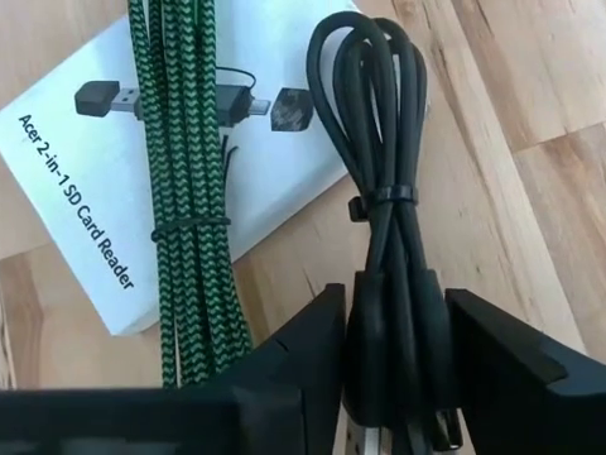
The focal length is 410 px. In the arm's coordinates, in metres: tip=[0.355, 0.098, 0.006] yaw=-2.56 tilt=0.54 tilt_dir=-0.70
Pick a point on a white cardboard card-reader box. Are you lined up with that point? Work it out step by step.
White cardboard card-reader box: pixel (76, 156)
Where the gripper would land: (400, 300)
Offset right in the image ≈ -0.097 m
Offset up in the image ≈ 0.042 m
Image right, in the arm's axes = (cos(yaw), sin(yaw)) = (cos(-2.56), sin(-2.56)) = (-0.836, -0.549)
Image up, in the arm's axes = (-sin(yaw), cos(yaw)) = (0.549, -0.836)
Move = offset right · image right + offset up · image up = -0.097 · (-0.836, -0.549) + 0.042 · (0.549, -0.836) = (0.104, 0.018) m
New position = tip + move = (0.355, 0.098) + (0.104, 0.018) = (0.459, 0.116) m
Length of the move = √(0.104² + 0.018²) = 0.106 m
Lined up (within 0.02 m)? 0.106 ≥ 0.02, so no
